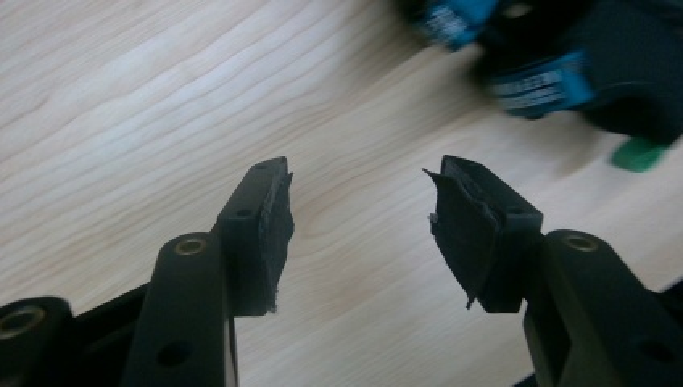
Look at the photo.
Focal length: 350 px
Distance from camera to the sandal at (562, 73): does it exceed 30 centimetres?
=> No
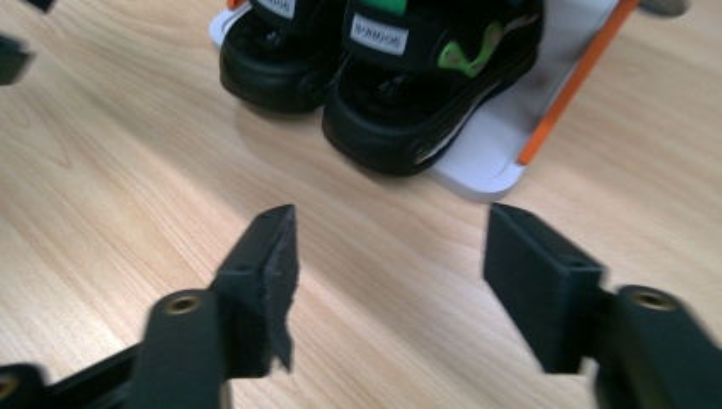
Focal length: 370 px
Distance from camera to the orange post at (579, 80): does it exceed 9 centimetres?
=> Yes
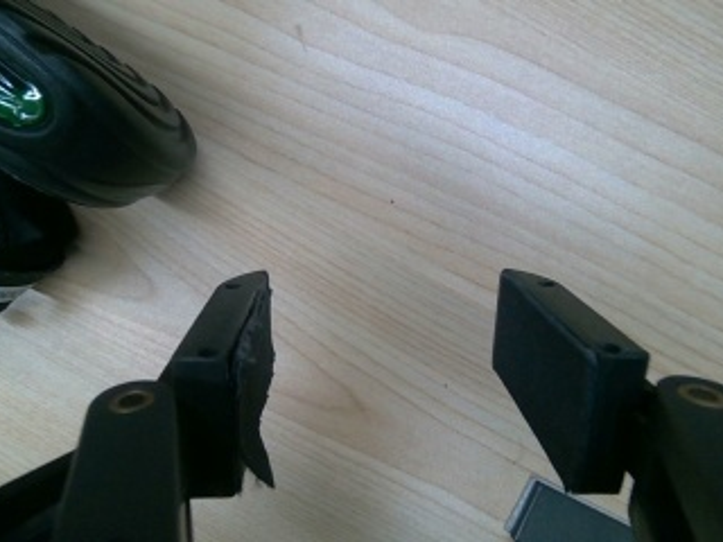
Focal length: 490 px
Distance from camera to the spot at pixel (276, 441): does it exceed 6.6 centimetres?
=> Yes
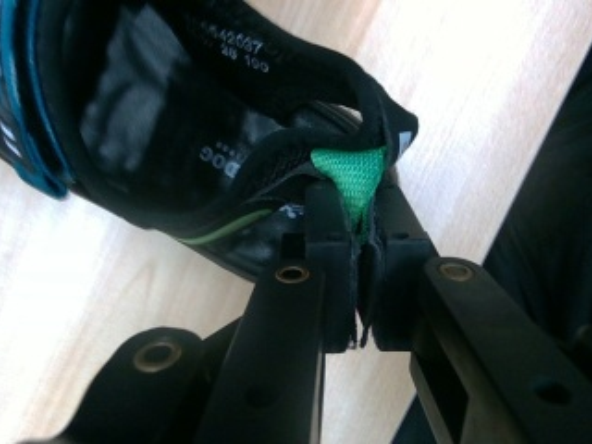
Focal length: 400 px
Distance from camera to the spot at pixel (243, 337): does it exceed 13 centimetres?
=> No
